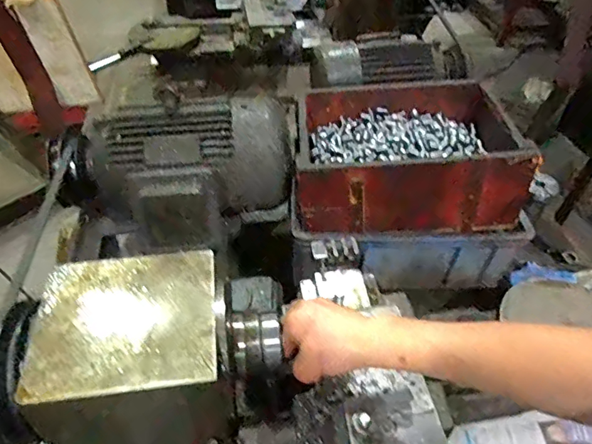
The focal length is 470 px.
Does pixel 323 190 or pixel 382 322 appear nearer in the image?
pixel 382 322

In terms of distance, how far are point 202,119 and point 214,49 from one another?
0.669m

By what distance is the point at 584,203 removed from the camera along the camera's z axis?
6.975ft

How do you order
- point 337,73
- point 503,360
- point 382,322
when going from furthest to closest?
point 337,73 > point 382,322 > point 503,360

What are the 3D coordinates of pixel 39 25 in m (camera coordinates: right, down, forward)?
(-0.415, -0.317, 0.755)

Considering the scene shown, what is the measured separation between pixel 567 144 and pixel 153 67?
2.114m

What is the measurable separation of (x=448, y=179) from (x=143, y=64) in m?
0.977

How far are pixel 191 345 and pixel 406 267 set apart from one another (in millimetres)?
490

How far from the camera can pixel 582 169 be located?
7.998 feet

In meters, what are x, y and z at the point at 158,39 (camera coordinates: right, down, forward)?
(-0.378, -0.503, 1.291)

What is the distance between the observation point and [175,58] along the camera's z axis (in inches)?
52.12

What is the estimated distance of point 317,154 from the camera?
0.828 meters

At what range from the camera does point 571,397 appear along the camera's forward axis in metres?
0.338

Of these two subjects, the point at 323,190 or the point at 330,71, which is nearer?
the point at 323,190

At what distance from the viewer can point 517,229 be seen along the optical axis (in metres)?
0.774

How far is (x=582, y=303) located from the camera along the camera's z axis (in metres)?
0.671

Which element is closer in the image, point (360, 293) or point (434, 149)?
point (360, 293)

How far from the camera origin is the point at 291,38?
1.227m

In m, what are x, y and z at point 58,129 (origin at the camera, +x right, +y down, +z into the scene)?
(-0.458, -0.179, 0.903)

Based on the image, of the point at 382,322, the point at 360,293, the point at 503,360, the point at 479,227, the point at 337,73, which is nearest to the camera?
the point at 503,360

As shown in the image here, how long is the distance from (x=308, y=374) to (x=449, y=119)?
1.963 feet

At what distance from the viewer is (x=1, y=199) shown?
198.1 cm

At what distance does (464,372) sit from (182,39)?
1200 mm
